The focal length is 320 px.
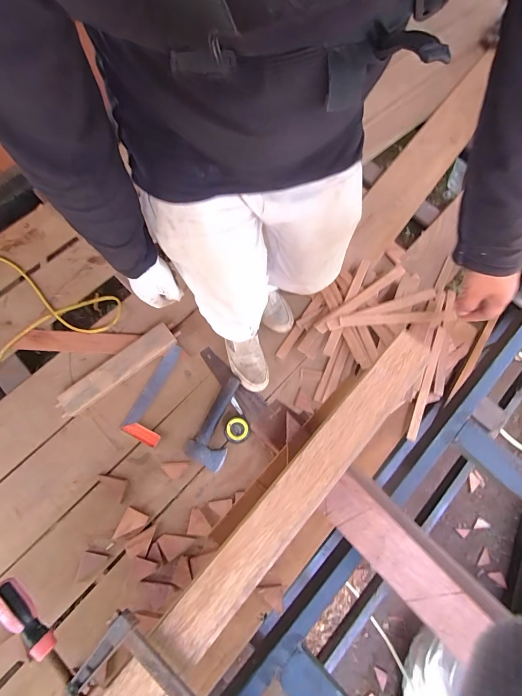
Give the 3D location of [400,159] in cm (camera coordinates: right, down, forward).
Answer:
(56.7, -76.9, 132.0)

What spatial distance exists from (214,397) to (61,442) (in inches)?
18.40

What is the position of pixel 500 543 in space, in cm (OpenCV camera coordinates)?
(116.5, 94.8, 158.3)

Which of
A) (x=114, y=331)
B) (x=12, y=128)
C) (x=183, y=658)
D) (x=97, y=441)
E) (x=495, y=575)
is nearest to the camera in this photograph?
(x=12, y=128)

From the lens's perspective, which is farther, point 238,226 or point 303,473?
point 238,226

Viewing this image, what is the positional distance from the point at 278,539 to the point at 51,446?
0.828 meters

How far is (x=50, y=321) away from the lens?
1.072 m

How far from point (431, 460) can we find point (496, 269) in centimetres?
36.2

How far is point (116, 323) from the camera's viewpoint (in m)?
1.056

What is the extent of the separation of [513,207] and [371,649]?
5.750 ft

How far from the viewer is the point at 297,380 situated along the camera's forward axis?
104.4cm

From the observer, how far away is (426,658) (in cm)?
122.3

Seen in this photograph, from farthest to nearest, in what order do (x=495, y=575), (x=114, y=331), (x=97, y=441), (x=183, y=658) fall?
(x=495, y=575) > (x=114, y=331) > (x=97, y=441) > (x=183, y=658)

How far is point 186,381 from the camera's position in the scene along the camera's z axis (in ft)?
3.347

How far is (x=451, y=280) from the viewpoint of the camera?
1162 mm

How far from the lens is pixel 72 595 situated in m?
0.819

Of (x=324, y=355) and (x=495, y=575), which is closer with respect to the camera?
(x=324, y=355)

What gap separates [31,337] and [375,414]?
3.584 ft

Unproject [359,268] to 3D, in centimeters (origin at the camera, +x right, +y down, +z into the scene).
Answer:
(34.3, -27.9, 112.9)

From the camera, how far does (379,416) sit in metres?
0.472

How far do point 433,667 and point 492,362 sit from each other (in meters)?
1.247

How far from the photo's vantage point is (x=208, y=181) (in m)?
0.432

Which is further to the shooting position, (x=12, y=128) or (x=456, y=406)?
(x=456, y=406)
